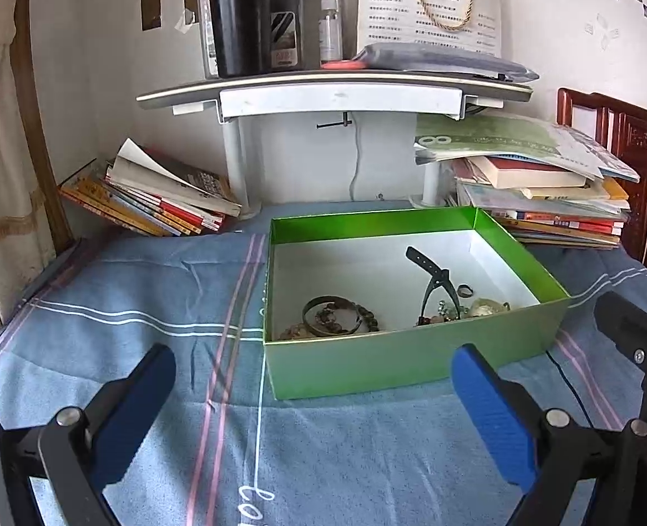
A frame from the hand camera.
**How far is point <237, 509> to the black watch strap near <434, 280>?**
24.1cm.

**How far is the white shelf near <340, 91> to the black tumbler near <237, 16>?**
15.3cm.

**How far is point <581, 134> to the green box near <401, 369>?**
53.7cm.

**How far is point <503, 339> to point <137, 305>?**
39.4cm.

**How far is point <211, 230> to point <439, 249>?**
34.7cm.

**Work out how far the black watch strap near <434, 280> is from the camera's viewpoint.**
28.5cm.

